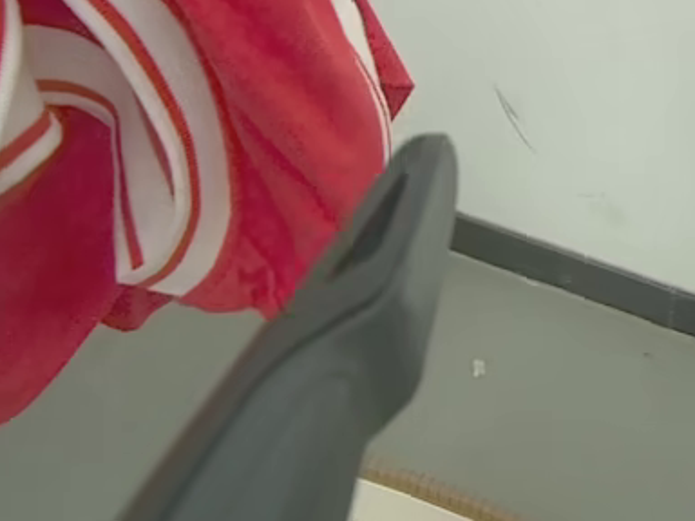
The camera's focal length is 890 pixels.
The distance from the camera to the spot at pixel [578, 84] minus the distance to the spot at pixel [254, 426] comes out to 0.59 m.
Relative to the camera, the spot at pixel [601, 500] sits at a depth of 0.67 m.
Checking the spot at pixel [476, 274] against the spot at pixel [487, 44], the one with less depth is the spot at pixel [487, 44].
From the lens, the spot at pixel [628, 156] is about 0.67 m away.
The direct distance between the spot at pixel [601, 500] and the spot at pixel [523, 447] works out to 0.07 m.
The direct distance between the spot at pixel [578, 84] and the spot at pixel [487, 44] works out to 0.08 m.
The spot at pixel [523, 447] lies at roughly 0.71 m from the camera.
